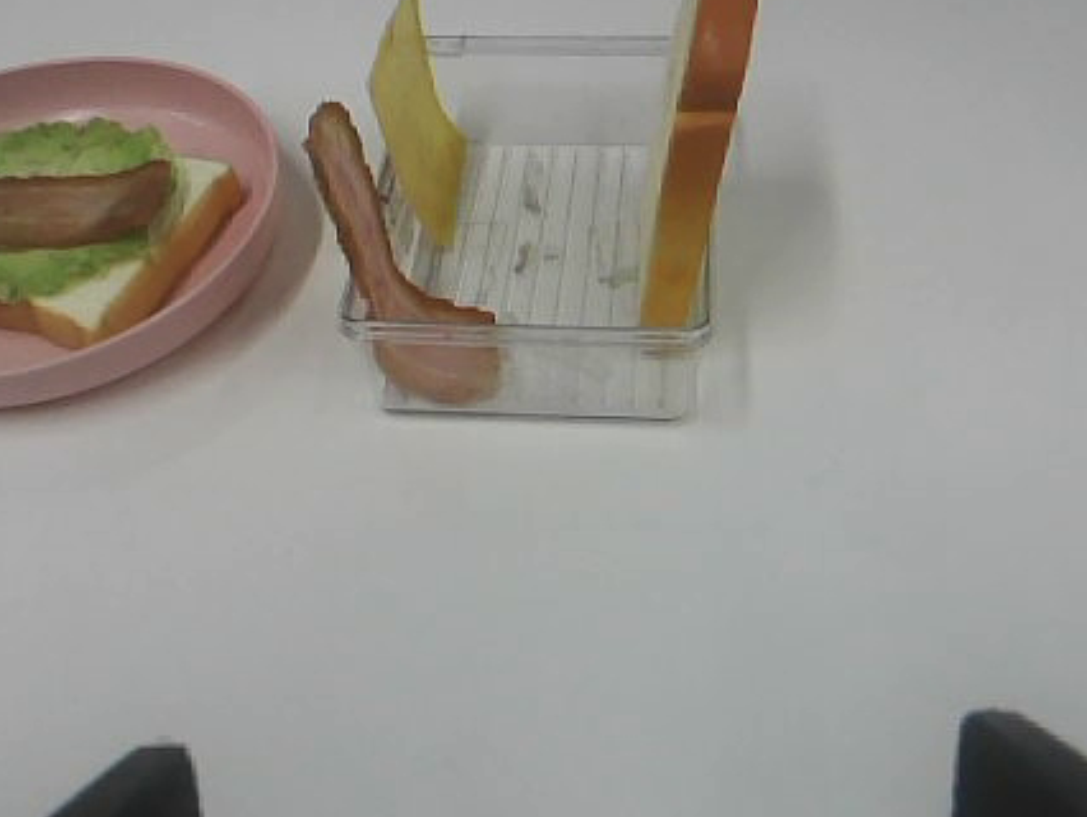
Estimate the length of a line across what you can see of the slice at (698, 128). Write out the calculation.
Real size ≈ 2.1 cm
Edge pixels: (667, 122), (730, 134)
Size in pixels = √((730 - 667)² + (134 - 122)²) = 64 px
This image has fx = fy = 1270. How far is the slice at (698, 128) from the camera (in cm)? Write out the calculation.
Depth = focal length · real size / size in pixels = 1270 · 2.1 / 64 = 41.7 cm
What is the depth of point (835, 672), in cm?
40.3
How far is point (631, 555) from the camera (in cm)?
43.7
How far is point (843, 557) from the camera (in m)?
0.432
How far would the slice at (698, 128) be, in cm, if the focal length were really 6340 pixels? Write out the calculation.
Depth = focal length · real size / size in pixels = 6340 · 2.1 / 64 = 208.0 cm
